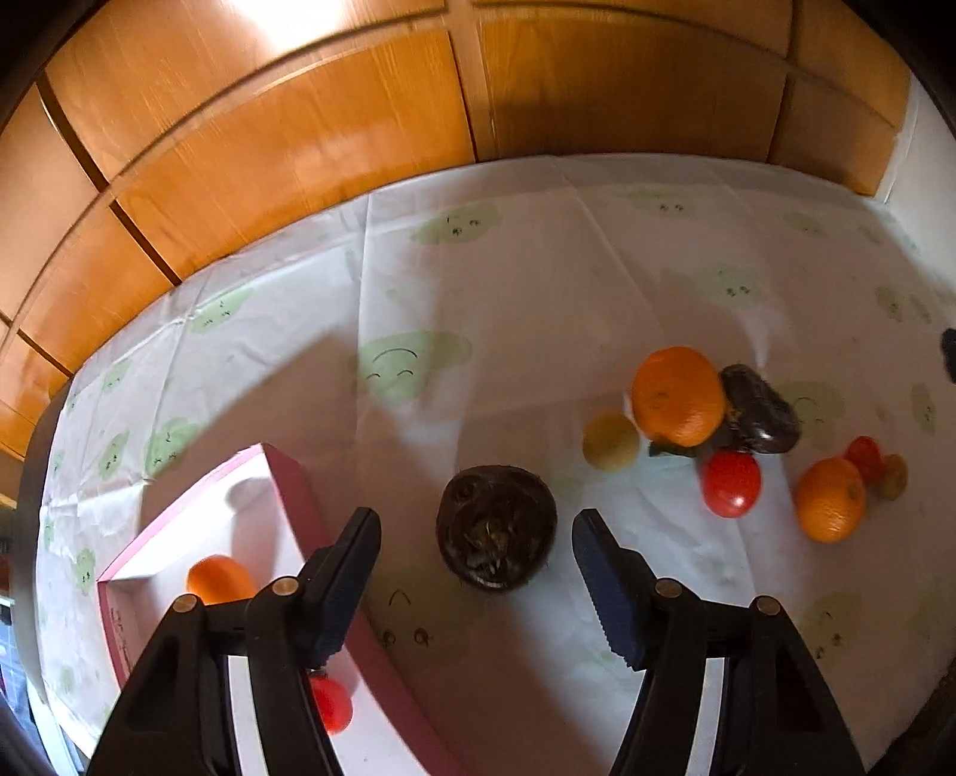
Would you mind estimating how wide the dark round fruit near [496, 523] is? Use meters.
About 0.041 m
Which has more distance from the camera: the small red tomato near [732, 475] or the pink-rimmed white box near [254, 510]?
The pink-rimmed white box
How far off is the dark round fruit near [496, 523] from whoever took this picture? Use meters.
About 0.118 m
